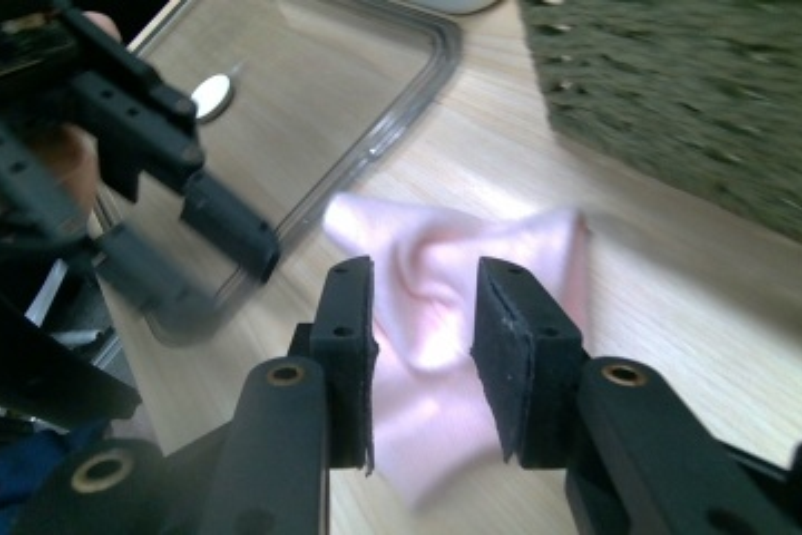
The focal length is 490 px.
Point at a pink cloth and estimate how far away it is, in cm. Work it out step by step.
Pixel: (424, 241)
Opposite edges: (454, 212), (454, 471)
Size in the image = 471 − 212 = 259 px
True size ≈ 8.8 cm
Depth = focal length × true size ÷ size in the image = 490 × 8.8 ÷ 259 = 16.6 cm
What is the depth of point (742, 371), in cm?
12.1
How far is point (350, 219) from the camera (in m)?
0.19
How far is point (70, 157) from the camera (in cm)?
17.7
